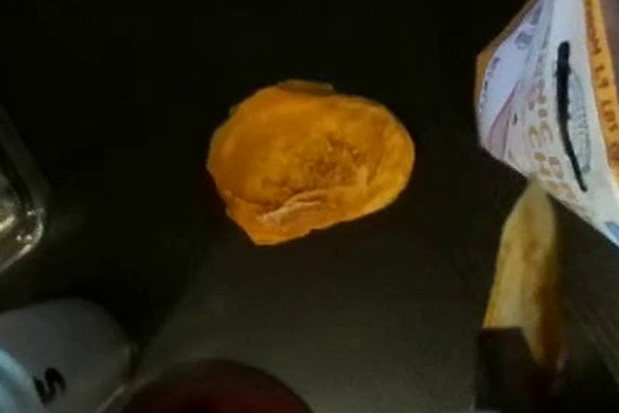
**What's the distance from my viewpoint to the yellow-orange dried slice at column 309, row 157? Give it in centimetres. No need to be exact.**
It's roughly 49 cm from the lens.

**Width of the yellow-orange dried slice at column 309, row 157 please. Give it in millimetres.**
Something like 96 mm.

